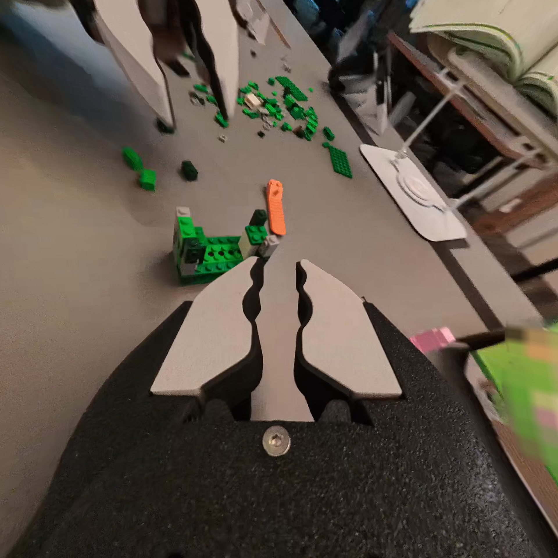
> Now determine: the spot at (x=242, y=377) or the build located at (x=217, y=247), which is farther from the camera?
build located at (x=217, y=247)
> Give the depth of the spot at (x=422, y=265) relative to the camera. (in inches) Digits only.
13.0
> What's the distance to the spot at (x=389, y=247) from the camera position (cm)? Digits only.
31.9
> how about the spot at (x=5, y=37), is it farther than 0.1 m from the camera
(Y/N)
Y
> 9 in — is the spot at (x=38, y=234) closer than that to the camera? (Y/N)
Y
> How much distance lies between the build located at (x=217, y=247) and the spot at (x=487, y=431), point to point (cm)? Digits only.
30.8
